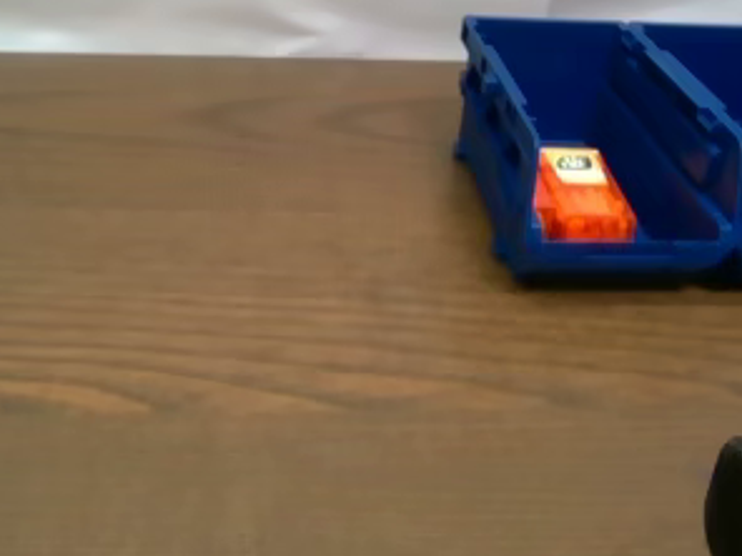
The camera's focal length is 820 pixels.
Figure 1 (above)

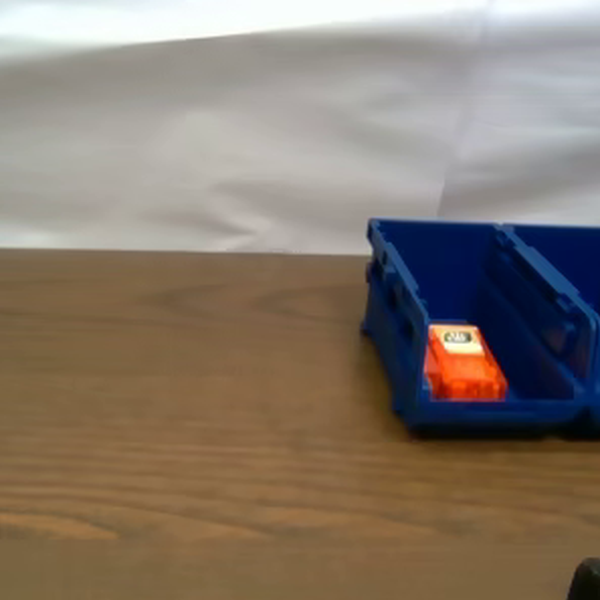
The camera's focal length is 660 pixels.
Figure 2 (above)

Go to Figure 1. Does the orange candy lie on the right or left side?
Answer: Right
